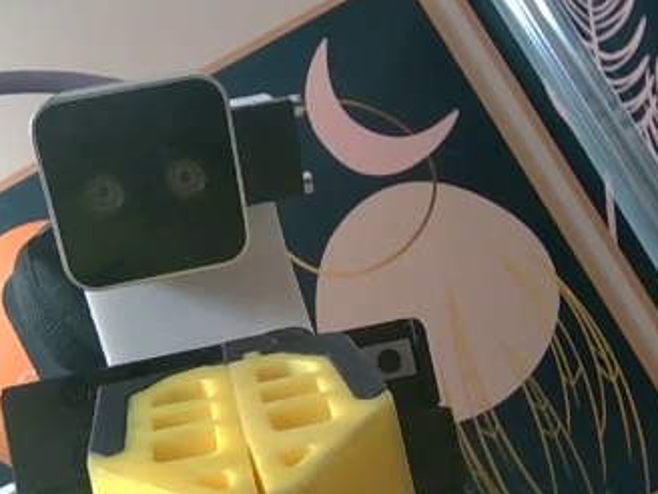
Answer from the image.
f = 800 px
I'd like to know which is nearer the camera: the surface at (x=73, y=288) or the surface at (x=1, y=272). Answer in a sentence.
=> Between the surface at (x=73, y=288) and the surface at (x=1, y=272), the one that comes first in depth is the surface at (x=73, y=288).
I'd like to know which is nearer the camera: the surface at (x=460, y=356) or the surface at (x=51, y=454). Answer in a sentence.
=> Between the surface at (x=460, y=356) and the surface at (x=51, y=454), the one that comes first in depth is the surface at (x=51, y=454).
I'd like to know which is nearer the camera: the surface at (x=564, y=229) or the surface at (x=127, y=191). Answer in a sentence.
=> Between the surface at (x=564, y=229) and the surface at (x=127, y=191), the one that comes first in depth is the surface at (x=127, y=191).
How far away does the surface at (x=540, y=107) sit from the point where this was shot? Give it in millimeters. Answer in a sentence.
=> The image puts the surface at (x=540, y=107) at a depth of 885 mm.
